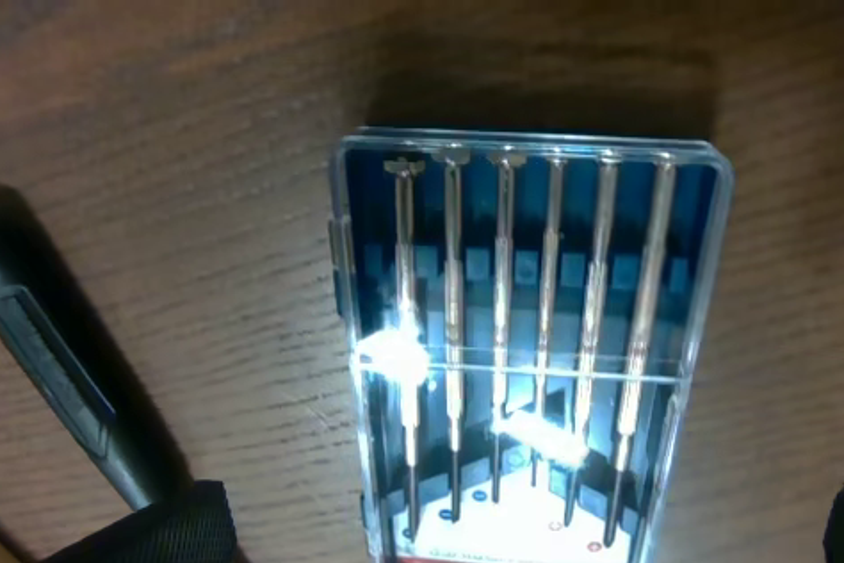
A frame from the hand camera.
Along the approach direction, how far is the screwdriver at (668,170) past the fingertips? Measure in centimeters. approx. 3.7 cm
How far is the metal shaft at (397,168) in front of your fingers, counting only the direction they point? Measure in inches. approx. 1.5 in
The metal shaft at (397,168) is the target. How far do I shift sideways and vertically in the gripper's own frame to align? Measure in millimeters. left 20 mm; up 51 mm
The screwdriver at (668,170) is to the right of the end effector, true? yes
